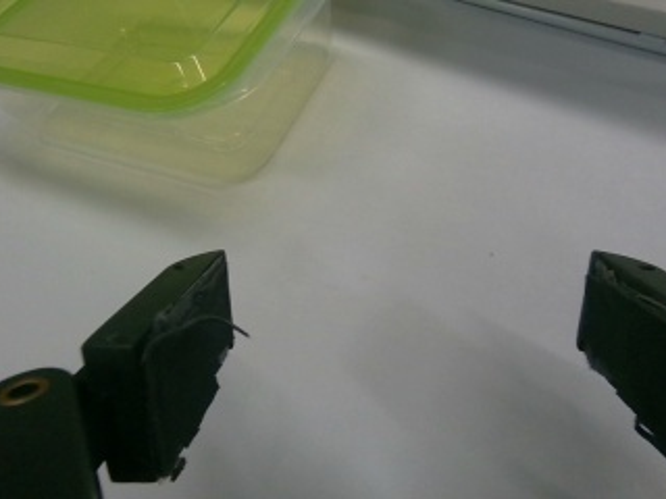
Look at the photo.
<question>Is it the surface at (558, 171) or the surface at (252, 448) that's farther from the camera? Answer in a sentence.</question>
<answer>From the camera's viewpoint, the farther of the surface at (558, 171) and the surface at (252, 448) is the surface at (558, 171).</answer>
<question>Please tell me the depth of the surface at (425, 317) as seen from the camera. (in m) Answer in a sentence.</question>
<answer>From where the picture was taken, the surface at (425, 317) is about 0.135 m away.</answer>
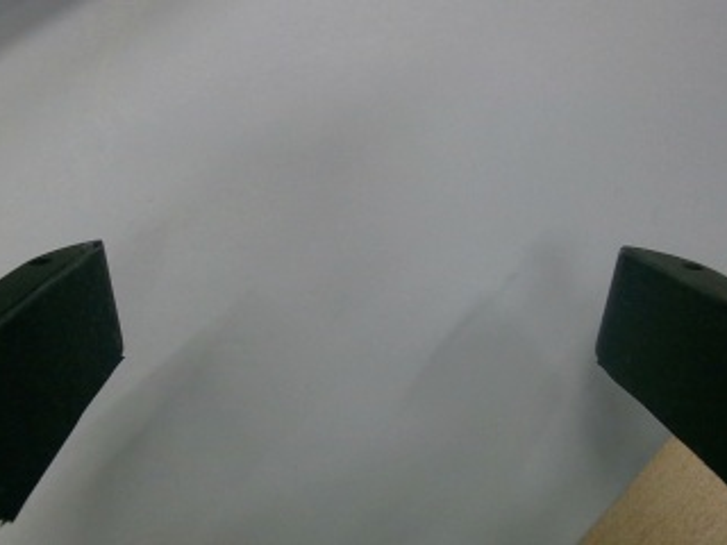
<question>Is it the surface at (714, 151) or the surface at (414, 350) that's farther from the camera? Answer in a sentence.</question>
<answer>From the camera's viewpoint, the farther of the surface at (714, 151) and the surface at (414, 350) is the surface at (714, 151).</answer>
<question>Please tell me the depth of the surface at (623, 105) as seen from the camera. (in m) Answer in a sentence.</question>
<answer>From where the picture was taken, the surface at (623, 105) is about 0.140 m away.</answer>
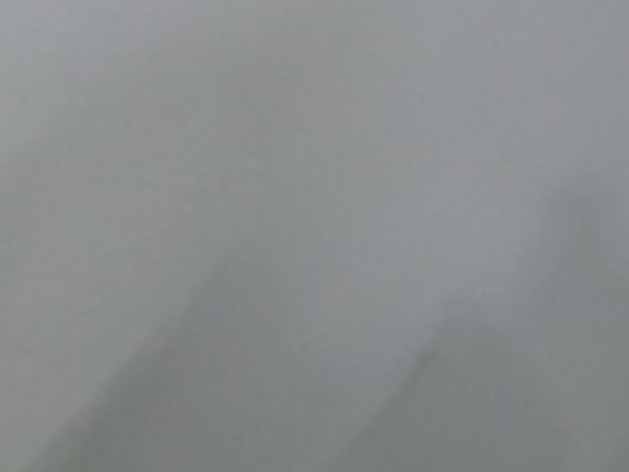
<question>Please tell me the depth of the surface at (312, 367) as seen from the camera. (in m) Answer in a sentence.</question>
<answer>From where the picture was taken, the surface at (312, 367) is about 0.126 m away.</answer>
